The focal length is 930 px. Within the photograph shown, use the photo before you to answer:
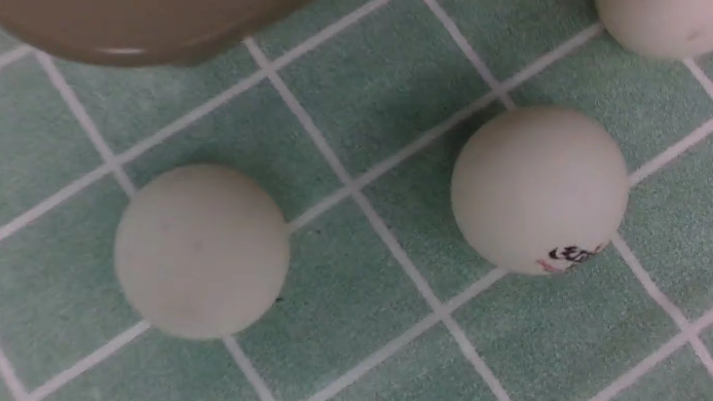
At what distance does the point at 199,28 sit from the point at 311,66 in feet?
0.322

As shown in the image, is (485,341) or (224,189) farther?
(485,341)

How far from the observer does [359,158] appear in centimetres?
24.4

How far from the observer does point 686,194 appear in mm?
250

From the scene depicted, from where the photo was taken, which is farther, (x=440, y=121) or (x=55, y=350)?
(x=440, y=121)

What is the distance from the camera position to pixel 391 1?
25.9 centimetres

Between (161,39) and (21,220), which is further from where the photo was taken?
(21,220)

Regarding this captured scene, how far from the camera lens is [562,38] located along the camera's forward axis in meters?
0.261

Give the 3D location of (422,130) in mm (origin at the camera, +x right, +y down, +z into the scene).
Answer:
(17, -19, 248)

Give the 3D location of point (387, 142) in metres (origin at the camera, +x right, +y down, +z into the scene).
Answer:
(0.008, -0.015, 0.246)

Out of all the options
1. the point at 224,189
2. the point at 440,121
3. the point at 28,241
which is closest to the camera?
the point at 224,189

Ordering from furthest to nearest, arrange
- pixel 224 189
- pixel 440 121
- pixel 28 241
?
pixel 440 121 → pixel 28 241 → pixel 224 189

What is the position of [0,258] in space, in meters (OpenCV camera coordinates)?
(-0.089, 0.014, 0.226)

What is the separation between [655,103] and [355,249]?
0.091 metres

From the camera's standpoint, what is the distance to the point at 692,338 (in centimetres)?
23.7

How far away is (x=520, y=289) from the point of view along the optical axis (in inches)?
9.32

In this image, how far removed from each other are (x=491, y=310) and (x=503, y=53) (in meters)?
0.071

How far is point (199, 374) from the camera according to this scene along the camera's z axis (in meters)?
0.222

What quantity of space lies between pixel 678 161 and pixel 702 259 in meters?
0.027

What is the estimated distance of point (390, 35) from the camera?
25.6 centimetres

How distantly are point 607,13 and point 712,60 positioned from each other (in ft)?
0.129

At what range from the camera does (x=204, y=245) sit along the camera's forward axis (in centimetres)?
19.6

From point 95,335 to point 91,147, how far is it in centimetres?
4.9
